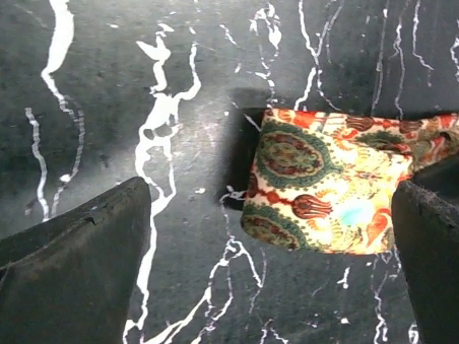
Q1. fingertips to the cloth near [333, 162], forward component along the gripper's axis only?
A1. 0.03 meters along the approach axis.

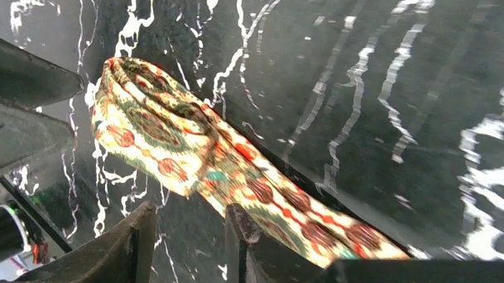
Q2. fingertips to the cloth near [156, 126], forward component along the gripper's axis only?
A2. 0.05 meters along the approach axis.

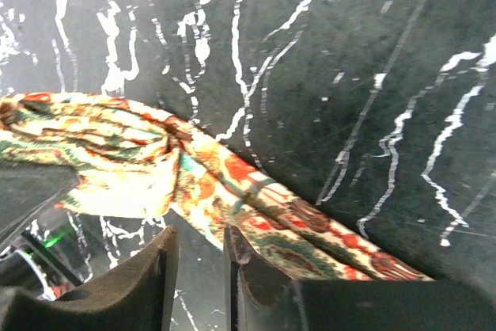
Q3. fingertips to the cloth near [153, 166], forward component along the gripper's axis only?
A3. 0.03 meters along the approach axis.

